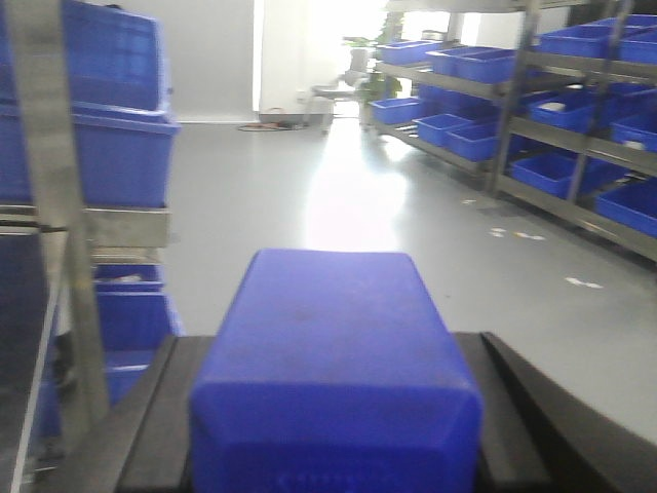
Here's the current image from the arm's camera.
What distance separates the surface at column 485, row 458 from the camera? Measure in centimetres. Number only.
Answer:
8.0
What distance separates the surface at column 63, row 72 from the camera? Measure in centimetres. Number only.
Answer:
66.7
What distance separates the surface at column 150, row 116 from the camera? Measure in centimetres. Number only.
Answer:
82.1
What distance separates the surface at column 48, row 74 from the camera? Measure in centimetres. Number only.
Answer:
65.9
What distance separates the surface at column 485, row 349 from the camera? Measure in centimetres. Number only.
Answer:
10.6
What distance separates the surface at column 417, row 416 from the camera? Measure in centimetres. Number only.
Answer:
7.1
